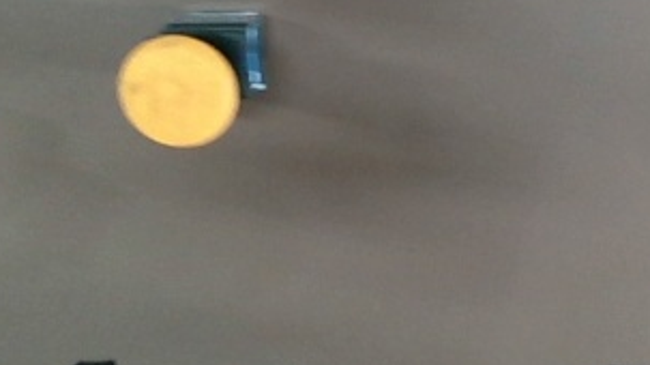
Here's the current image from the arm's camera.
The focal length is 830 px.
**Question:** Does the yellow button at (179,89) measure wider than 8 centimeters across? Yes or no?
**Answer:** No.

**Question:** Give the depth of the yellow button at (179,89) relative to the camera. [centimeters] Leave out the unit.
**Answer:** 28.1

